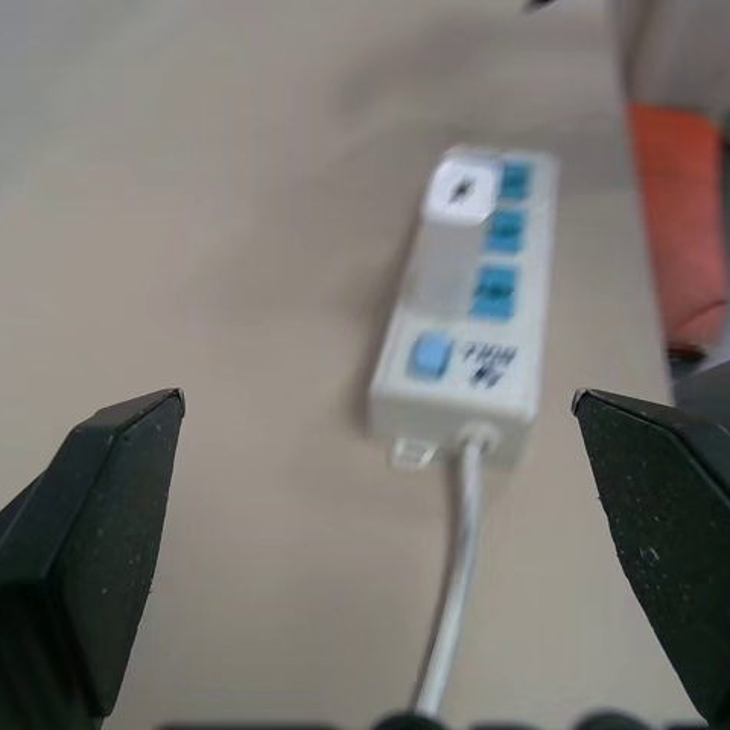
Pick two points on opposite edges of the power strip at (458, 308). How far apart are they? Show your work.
True size ~ 5.4 cm
Endpoints: (398, 303), (544, 317)
Size in the image = sqrt((544 - 398)**2 + (317 - 303)**2) = 147 px
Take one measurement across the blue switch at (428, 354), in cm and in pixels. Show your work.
True size ~ 1.3 cm
Endpoints: (413, 351), (448, 359)
Size in the image = sqrt((448 - 413)**2 + (359 - 351)**2) = 36 px
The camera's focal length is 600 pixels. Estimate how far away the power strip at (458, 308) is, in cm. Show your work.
Depth = focal length * true size / size in the image = 600 * 5.4 / 147 = 22.0 cm
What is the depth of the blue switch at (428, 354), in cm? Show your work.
Depth = focal length * true size / size in the image = 600 * 1.3 / 36 = 21.7 cm
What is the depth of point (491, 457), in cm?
21.8
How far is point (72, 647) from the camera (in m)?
0.063
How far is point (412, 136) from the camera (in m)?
0.380
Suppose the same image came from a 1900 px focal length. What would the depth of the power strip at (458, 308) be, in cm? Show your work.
Depth = focal length * true size / size in the image = 1900 * 5.4 / 147 = 69.8 cm
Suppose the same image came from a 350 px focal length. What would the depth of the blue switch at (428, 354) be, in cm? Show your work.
Depth = focal length * true size / size in the image = 350 * 1.3 / 36 = 12.6 cm
